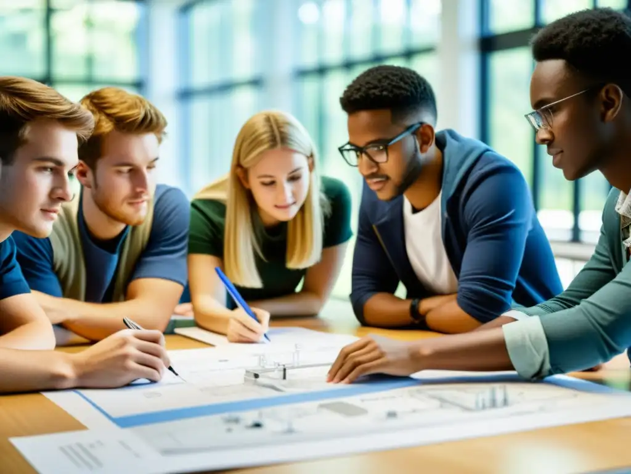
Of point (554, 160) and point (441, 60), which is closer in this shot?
point (554, 160)

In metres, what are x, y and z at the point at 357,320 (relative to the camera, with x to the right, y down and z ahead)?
(0.13, 0.25, 2.51)

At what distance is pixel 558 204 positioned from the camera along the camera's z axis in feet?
17.5

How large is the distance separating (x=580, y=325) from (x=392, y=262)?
1.02m

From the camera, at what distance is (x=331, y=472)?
1.04m

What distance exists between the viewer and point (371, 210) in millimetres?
2477

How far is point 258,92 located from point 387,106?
6.83m

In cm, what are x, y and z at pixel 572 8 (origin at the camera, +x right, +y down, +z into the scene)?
(157, -139, 510)

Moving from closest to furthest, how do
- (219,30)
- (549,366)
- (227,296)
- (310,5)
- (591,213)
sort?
1. (549,366)
2. (227,296)
3. (591,213)
4. (310,5)
5. (219,30)

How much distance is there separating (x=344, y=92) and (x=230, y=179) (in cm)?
50

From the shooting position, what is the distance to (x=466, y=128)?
5.86 m

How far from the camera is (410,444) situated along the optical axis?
1.14 metres

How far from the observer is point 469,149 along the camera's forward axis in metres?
2.32

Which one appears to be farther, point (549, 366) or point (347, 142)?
point (347, 142)

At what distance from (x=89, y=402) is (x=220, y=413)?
0.85 ft

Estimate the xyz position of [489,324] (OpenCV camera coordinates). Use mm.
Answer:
(374, 187, 1800)

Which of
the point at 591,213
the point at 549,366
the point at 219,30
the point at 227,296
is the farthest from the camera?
the point at 219,30

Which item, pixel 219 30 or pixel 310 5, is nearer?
pixel 310 5

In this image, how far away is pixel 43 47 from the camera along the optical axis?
10062mm

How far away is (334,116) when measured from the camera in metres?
7.74

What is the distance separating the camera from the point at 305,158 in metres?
2.55

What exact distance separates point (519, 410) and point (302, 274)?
58.9 inches

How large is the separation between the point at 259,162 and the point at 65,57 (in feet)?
27.6
